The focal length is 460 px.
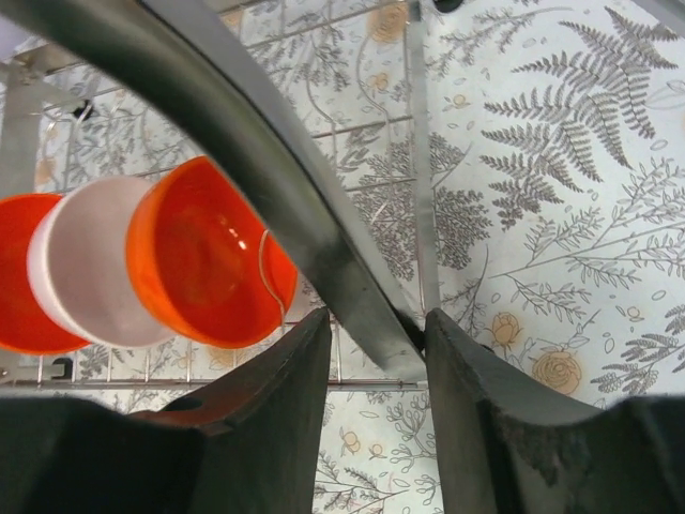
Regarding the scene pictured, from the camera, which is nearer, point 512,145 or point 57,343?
point 512,145

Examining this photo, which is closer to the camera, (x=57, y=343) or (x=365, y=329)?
(x=365, y=329)

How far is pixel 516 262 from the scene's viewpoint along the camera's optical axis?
0.285 metres

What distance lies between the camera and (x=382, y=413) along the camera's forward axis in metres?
0.308

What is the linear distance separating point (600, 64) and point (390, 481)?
301 mm

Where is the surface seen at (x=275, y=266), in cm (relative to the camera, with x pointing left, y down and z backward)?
(4.4, 0.6, -31.1)

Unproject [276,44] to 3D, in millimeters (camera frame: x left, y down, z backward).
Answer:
(55, -181, -401)

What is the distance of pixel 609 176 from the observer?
0.270m

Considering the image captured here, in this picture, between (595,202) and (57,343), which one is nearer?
(595,202)

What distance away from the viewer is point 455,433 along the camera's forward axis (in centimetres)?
8.9

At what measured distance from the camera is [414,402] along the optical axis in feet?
0.983

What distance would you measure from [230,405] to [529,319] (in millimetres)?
242

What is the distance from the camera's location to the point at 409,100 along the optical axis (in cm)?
33.7

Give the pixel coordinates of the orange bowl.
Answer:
[204, 257]

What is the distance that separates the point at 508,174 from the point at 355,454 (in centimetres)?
21.4

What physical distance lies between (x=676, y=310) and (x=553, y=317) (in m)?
0.066

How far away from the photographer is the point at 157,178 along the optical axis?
436mm

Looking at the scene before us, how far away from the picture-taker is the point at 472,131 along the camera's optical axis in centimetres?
31.2
